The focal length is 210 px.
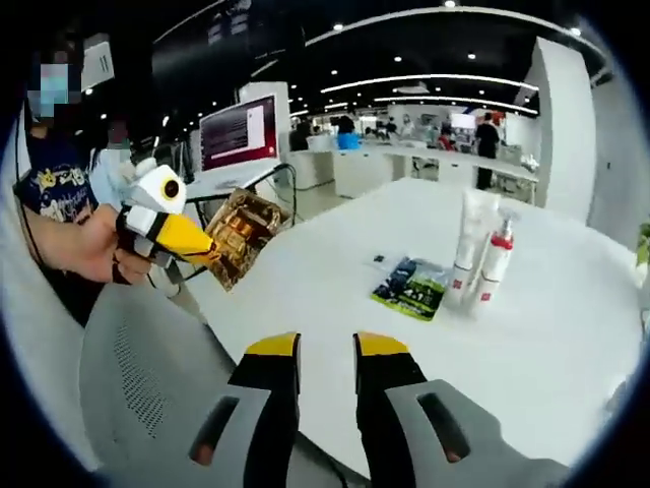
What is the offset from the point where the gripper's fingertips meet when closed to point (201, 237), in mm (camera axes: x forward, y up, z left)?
(8, 58, 101)

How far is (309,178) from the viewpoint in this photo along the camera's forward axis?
380.7 centimetres

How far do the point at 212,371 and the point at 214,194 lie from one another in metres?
0.38

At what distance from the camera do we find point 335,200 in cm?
314.4

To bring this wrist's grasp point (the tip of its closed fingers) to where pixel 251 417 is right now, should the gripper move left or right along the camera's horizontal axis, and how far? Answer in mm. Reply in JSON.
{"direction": "left", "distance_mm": 34}

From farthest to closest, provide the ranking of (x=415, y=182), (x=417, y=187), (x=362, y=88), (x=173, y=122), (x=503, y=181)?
(x=362, y=88), (x=173, y=122), (x=503, y=181), (x=415, y=182), (x=417, y=187)

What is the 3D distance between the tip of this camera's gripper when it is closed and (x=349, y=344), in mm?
173

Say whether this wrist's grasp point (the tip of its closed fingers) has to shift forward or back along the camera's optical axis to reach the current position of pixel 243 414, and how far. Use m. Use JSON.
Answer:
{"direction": "back", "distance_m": 0.082}

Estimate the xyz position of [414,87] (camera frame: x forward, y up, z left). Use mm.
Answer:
(4050, 3818, -2203)

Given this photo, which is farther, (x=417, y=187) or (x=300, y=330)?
(x=417, y=187)

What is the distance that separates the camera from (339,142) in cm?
296.4

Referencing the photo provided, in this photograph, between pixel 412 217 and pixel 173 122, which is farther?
pixel 173 122

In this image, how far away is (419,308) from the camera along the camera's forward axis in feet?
1.03

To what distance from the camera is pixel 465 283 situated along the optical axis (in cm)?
27.0

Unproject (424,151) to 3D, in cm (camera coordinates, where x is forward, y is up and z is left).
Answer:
(270.8, 128.5, -141.1)

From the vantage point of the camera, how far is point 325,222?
661 millimetres

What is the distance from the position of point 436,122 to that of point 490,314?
537.2 centimetres

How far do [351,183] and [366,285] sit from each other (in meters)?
2.82

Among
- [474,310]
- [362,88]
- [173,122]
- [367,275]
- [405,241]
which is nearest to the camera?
[474,310]

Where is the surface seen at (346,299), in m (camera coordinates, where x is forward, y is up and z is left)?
(0.356, -0.100, -0.034)

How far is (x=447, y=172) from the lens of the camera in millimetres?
2007

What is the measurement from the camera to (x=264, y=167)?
1.916 ft

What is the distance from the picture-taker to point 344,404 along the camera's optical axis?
194 mm

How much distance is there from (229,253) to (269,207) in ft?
0.13

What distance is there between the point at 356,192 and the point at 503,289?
2.86m

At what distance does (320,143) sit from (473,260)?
3438 mm

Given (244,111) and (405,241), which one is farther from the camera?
(244,111)
